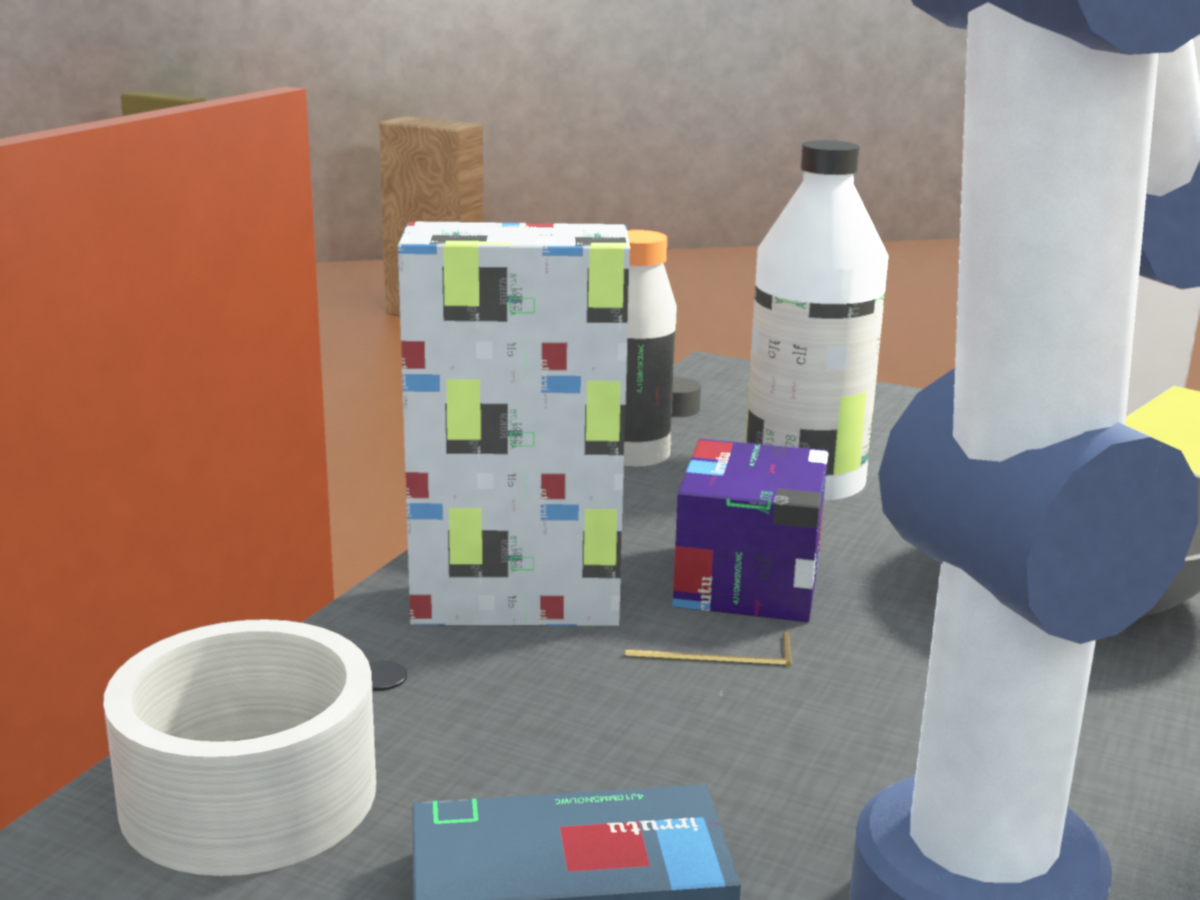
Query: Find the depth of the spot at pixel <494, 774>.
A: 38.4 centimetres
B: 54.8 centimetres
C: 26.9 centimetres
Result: B: 54.8 centimetres
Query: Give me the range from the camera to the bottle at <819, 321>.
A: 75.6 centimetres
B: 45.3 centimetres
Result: A: 75.6 centimetres
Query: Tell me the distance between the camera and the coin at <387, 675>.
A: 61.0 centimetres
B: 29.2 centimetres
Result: A: 61.0 centimetres
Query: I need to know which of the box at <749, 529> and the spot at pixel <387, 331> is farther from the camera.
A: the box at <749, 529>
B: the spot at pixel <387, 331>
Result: B: the spot at pixel <387, 331>
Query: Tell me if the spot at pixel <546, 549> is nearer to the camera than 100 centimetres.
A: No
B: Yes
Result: B: Yes
